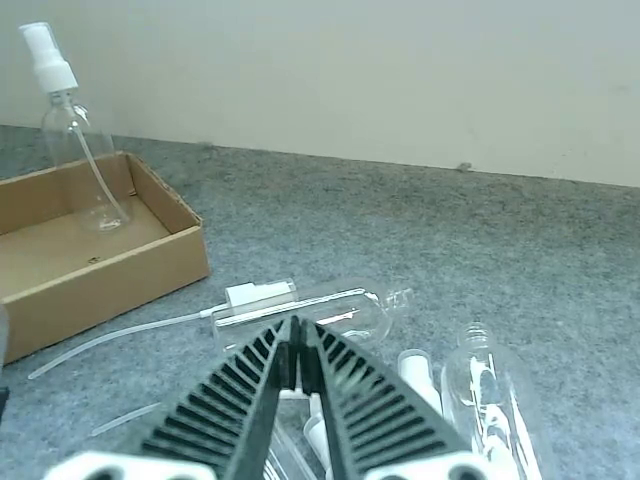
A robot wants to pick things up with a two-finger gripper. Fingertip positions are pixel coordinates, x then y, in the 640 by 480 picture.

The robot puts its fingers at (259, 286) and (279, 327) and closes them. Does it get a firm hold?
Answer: Yes

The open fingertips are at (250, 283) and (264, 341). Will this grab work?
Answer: Yes

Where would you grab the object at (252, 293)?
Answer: [[204, 327], [319, 288]]

